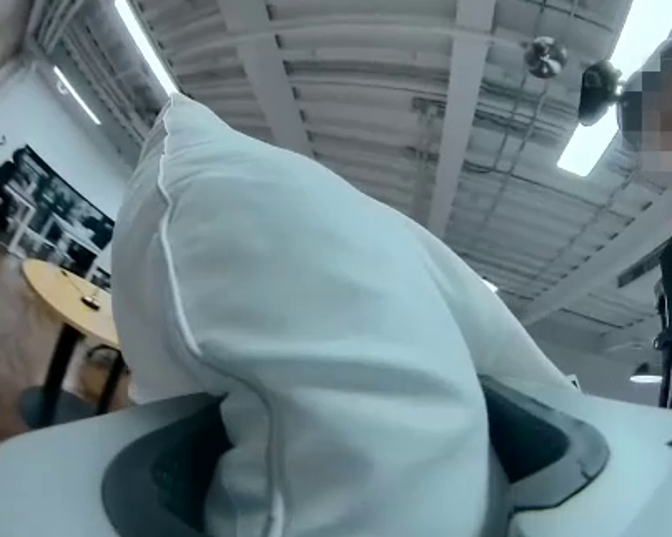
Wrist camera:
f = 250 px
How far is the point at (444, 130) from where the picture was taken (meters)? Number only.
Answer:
1.43
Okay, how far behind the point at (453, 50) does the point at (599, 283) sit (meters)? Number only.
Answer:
0.94
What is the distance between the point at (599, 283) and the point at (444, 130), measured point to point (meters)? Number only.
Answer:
2.51
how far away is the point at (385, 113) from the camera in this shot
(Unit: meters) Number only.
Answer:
1.91
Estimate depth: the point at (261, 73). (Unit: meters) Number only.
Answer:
1.78
